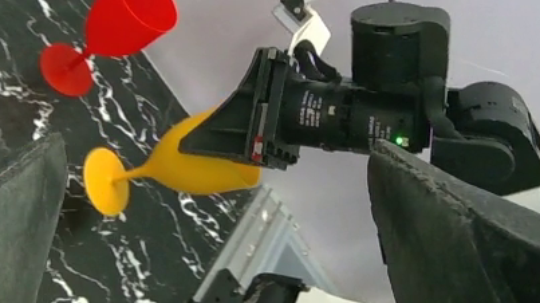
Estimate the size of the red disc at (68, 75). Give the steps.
Actual size ≈ 7.4 cm
Edges: (52, 44), (78, 95)
Apparent size = sqrt((78 - 52)^2 + (95 - 44)^2) = 57 px
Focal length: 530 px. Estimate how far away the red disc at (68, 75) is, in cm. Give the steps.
Depth = focal length * actual size / apparent size = 530 * 7.4 / 57 = 68.8 cm
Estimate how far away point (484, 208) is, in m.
0.09
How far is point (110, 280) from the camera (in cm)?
58.0
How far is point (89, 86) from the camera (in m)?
0.68
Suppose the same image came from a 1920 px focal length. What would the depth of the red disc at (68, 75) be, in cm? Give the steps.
Depth = focal length * actual size / apparent size = 1920 * 7.4 / 57 = 249.3 cm
